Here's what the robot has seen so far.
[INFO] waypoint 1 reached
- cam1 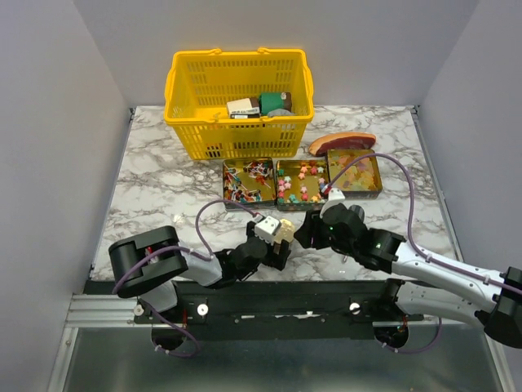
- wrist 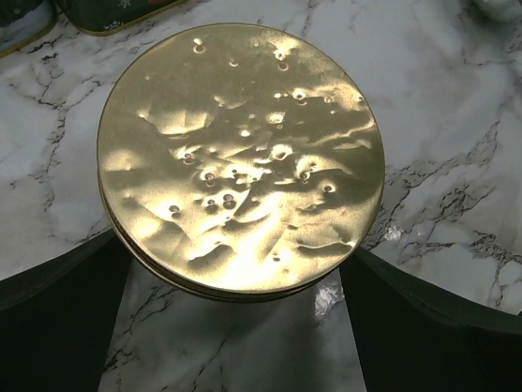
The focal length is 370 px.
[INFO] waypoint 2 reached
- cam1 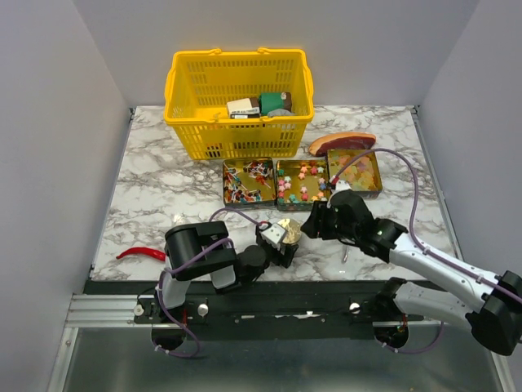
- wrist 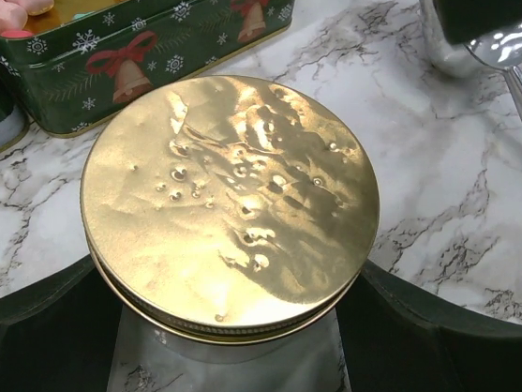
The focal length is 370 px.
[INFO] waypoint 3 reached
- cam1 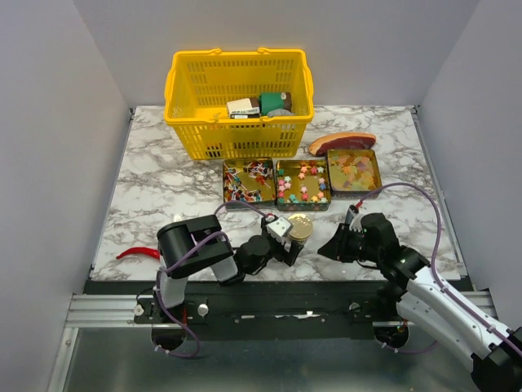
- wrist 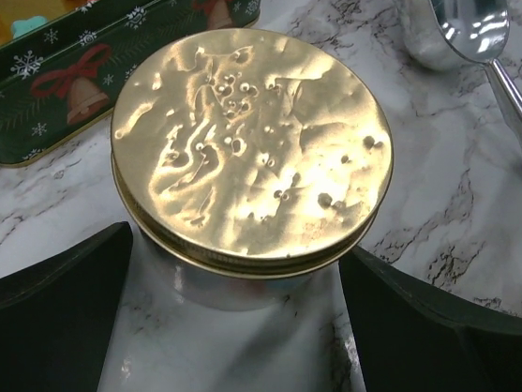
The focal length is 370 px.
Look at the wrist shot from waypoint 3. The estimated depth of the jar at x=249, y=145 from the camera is 0.102 m.
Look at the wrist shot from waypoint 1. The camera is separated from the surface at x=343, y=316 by 0.164 m.
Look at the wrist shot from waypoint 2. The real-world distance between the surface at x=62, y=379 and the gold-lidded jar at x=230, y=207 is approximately 0.056 m.
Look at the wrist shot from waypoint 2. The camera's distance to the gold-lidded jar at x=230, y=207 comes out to 0.095 m.
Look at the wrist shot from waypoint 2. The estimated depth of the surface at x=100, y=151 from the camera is 0.099 m.
